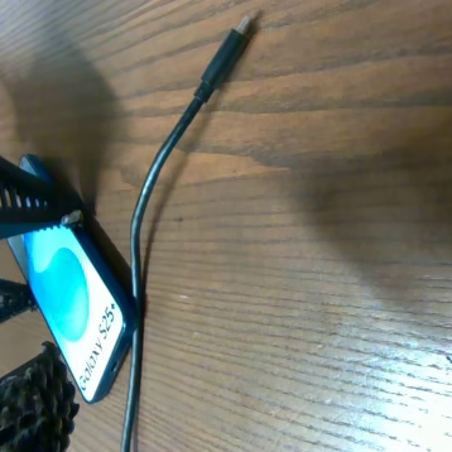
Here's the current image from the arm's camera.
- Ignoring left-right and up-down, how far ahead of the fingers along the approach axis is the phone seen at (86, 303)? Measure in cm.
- 11.4 centimetres
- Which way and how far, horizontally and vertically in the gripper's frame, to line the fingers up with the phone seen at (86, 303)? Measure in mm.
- 94 millimetres left, then 61 millimetres down
